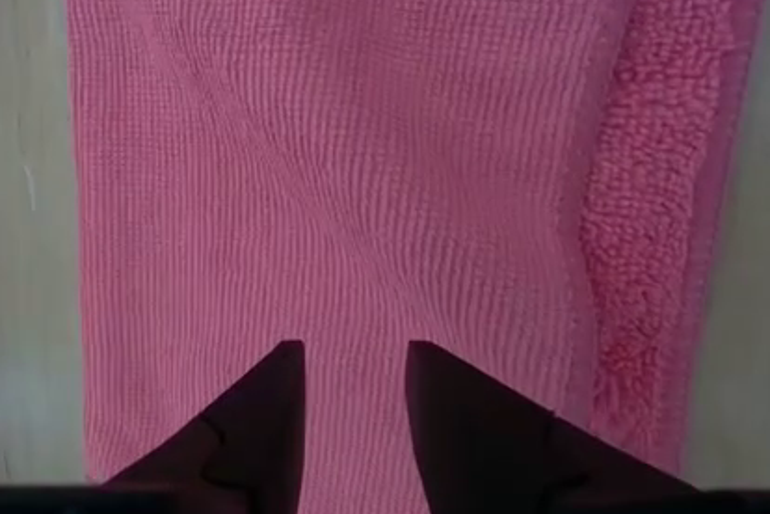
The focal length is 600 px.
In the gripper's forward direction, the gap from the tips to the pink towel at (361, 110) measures 4.7 centimeters.
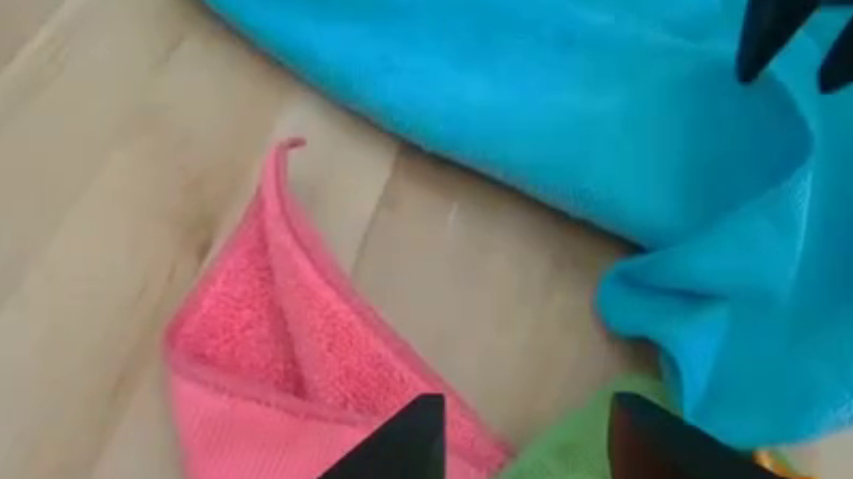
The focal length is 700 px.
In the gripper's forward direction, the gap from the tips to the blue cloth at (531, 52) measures 20.0 centimeters.
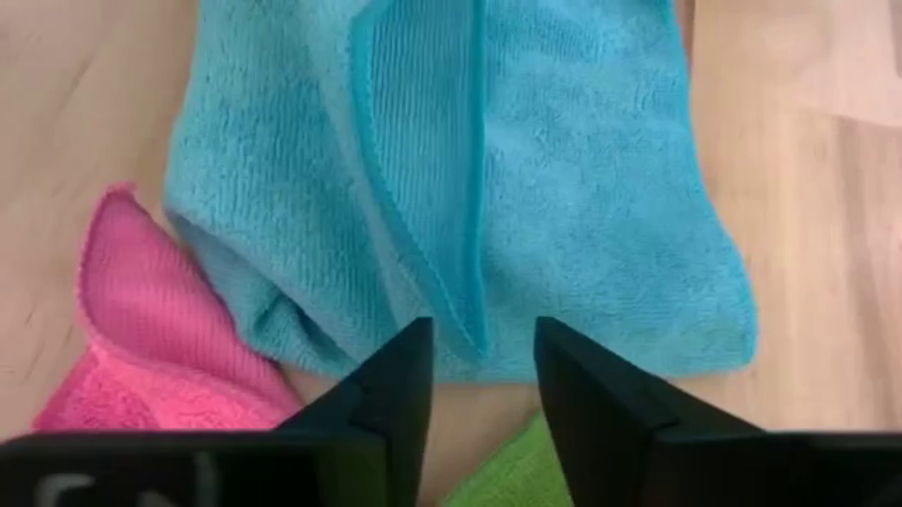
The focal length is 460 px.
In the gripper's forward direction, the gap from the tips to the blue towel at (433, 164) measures 6.3 centimeters.
